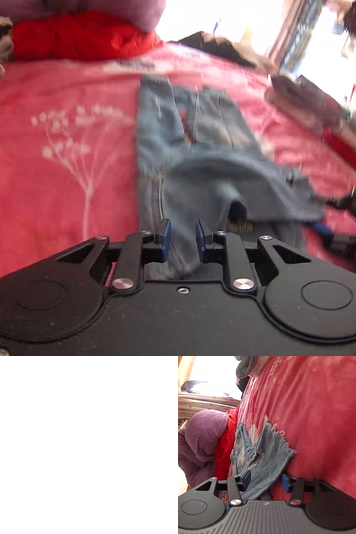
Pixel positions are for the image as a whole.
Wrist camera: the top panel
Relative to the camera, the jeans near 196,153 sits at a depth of 25 cm.
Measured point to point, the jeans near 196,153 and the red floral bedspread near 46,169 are 18 cm apart.
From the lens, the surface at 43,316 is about 4 cm away.
